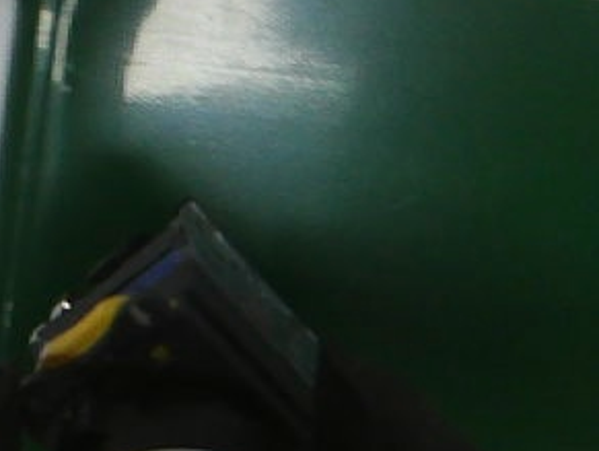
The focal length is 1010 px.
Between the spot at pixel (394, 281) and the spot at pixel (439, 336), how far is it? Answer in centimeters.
Somewhere around 1.6 centimeters.
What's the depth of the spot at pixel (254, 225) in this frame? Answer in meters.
I'd estimate 0.208 meters.
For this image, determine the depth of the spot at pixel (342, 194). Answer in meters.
0.210 meters, roughly.
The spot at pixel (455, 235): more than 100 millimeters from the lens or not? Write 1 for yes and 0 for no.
1
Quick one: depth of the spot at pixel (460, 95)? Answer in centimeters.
About 21.1 centimeters from the camera.
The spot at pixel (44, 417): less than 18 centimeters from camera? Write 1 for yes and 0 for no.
1
